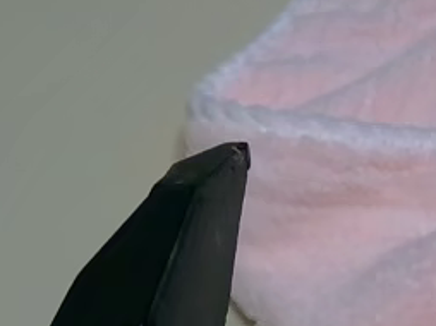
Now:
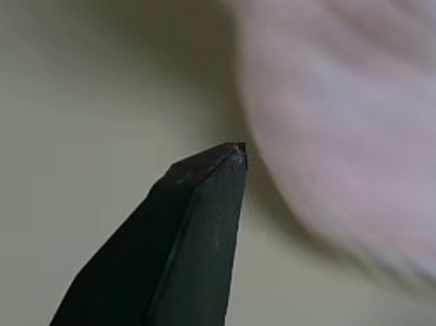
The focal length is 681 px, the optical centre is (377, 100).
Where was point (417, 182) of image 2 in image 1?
[293, 111]
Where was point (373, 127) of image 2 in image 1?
[243, 81]
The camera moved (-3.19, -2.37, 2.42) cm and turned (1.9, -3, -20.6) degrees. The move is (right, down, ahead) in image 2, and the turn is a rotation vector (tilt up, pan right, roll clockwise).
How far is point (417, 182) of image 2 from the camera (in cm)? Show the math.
Same point in image 1: (293, 111)
Lens distortion: small
Without the rotation = (293, 111) rotated by (-1.9, 3, 20.6) degrees = (326, 109)
Disparity in x = 326 − 417 = -91 px
Pixels from centre = 326 − 377 = -51 px
Depth = (focal length × move right − pixels from centre × move ahead) / disparity = (681 × (-3.19) − (-51) × 2.42) / (-91) = (-2172.39 − (-123.42)) / (-91) = -2048.97 / (-91) = 22.5 cm
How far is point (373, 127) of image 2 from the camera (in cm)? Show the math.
Same point in image 1: (243, 81)
Lens distortion: small
Without the rotation = (243, 81) rotated by (-1.9, 3, 20.6) degrees = (290, 64)
Disparity in x = 290 − 373 = -83 px
Pixels from centre = 290 − 377 = -87 px
Depth = (focal length × move right − pixels from centre × move ahead) / disparity = (681 × (-3.19) − (-87) × 2.42) / (-83) = (-2172.39 − (-210.54)) / (-83) = -1961.85 / (-83) = 23.6 cm
